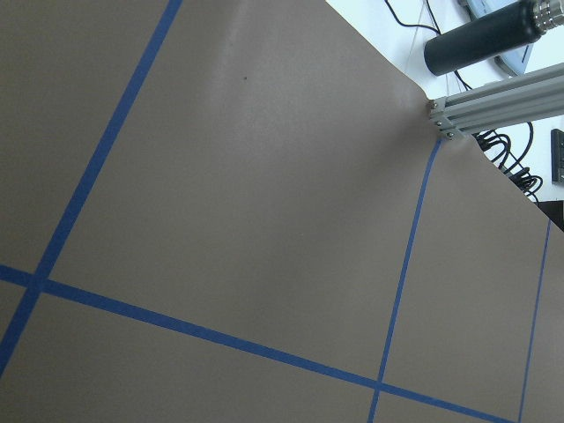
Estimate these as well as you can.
### Please report how much more distance separates the camera from the spot at pixel (538, 240) than from the spot at pixel (293, 216). Measure in centimetres.
34.3

### If I drew a straight line from the spot at pixel (18, 142) to the spot at pixel (512, 269), how long would it be? Measure in centimetres.
74.7

### In this picture, how far from the camera is the spot at pixel (505, 365)? Measure in centimetres.
69.3

### I'm trying to figure out if the spot at pixel (313, 217) or the spot at pixel (512, 269) is closer to the camera. Which?
spot at pixel (313, 217)

### distance from camera to the spot at pixel (18, 142)? Measure in centimetres.
30.0

### How far into the scene is the spot at pixel (234, 194), counting from the camera? Measure in centimetres.
40.3

### The spot at pixel (313, 217) is how far from the spot at pixel (505, 365)? Measure in centimetres.
48.7

